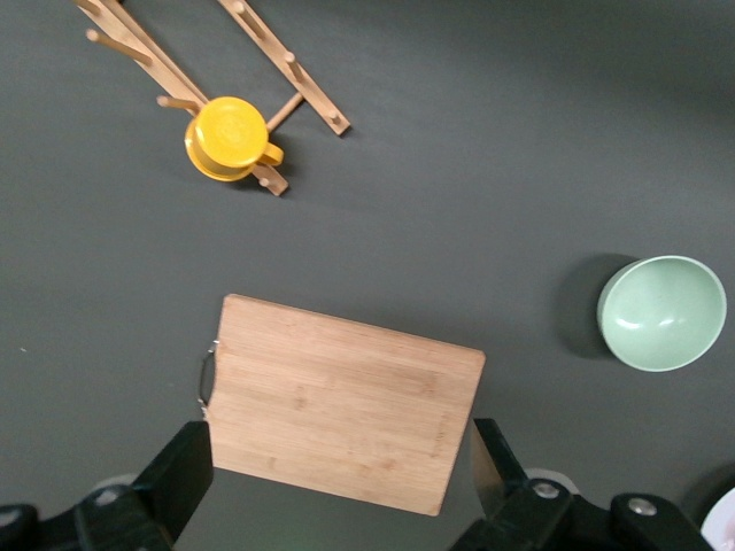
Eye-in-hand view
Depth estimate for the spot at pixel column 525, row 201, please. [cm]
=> The spot at pixel column 525, row 201 sits about 52.7 centimeters away.
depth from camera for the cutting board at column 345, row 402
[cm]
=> Roughly 56.9 centimeters.
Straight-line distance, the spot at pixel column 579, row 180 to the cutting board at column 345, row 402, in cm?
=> I get 39.3 centimeters.
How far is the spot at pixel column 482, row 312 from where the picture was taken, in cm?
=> Somewhere near 55.4 centimeters.
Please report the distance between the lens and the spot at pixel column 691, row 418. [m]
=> Roughly 0.570 meters.
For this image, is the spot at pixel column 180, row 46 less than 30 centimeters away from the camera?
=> No
